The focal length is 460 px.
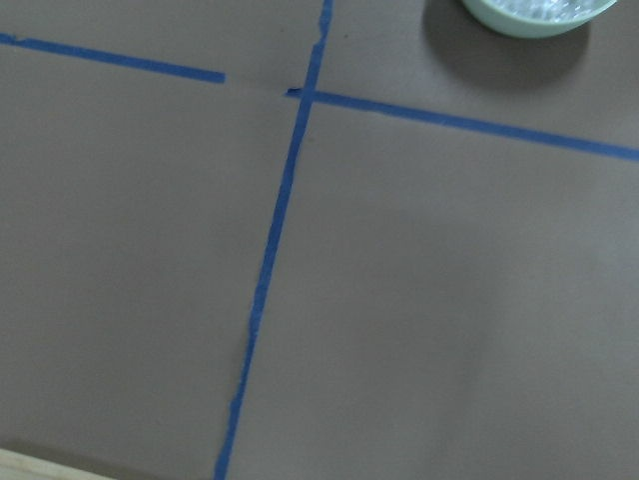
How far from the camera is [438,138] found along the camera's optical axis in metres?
0.375

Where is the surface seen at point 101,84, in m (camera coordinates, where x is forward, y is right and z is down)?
(0.397, -0.189, -0.132)

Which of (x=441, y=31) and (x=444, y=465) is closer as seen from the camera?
(x=444, y=465)

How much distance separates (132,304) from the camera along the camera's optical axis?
1.222ft

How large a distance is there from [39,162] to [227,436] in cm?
27.6

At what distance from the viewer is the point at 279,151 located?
0.381m

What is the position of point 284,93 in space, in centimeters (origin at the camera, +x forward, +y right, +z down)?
(38.7, -3.1, -12.1)

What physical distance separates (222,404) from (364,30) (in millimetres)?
327

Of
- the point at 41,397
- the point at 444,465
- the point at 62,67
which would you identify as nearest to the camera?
the point at 444,465

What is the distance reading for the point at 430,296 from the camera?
360 mm

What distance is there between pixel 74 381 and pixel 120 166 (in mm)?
178

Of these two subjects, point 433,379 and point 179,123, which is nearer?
point 433,379

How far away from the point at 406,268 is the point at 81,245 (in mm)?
266

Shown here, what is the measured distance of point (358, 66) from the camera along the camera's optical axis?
38.6 centimetres

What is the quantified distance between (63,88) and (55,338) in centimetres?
21.2

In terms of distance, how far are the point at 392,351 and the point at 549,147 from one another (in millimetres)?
205

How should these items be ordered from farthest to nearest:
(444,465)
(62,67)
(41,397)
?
1. (62,67)
2. (41,397)
3. (444,465)

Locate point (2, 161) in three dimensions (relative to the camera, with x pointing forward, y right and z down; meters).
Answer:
(0.393, -0.272, -0.066)

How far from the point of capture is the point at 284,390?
0.357 metres

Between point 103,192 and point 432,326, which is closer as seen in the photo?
point 432,326

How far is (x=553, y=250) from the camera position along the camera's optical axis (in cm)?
35.9

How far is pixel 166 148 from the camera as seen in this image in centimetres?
38.7

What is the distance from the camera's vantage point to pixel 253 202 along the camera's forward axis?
37.7cm
